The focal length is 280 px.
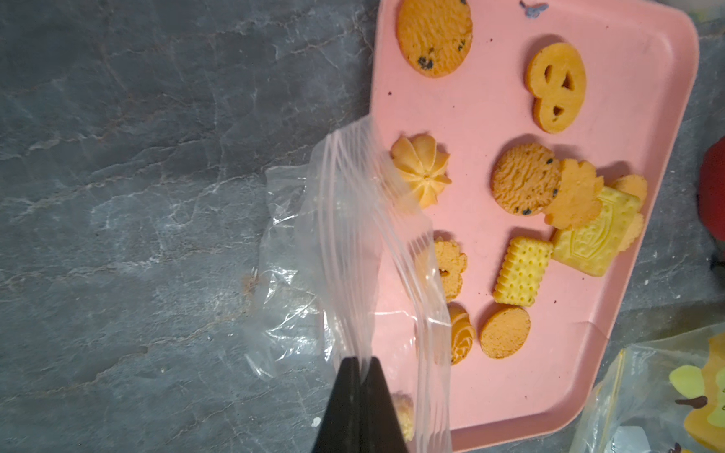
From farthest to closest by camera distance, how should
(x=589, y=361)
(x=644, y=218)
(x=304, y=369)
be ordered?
(x=589, y=361) → (x=644, y=218) → (x=304, y=369)

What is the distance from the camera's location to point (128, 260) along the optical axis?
144 millimetres

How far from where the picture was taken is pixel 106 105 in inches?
4.83

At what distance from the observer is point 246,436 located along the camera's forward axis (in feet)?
0.633

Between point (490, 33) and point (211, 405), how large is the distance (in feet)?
0.877

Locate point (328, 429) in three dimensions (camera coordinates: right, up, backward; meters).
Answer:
(-0.008, -0.045, -0.068)

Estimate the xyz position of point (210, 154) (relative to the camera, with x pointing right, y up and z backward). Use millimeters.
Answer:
(-77, 34, -139)

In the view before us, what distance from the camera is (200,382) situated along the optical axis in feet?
0.569

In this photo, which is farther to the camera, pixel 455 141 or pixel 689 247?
pixel 689 247

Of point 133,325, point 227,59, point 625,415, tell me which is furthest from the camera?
point 625,415

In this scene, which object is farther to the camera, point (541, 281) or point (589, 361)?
point (589, 361)

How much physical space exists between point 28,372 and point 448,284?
0.781 feet

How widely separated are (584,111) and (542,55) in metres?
0.055

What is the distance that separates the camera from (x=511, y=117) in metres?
0.173

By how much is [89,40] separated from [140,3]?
2.6 centimetres

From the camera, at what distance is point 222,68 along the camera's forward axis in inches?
5.11

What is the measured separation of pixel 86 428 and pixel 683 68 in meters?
0.430

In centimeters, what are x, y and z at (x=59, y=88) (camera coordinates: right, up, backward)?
(-13.1, 5.6, -11.7)

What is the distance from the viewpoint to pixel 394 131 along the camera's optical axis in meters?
0.157

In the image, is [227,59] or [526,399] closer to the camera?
[227,59]

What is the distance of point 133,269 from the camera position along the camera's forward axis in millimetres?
145

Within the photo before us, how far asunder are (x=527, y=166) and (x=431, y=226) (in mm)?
67

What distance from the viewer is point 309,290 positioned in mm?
174
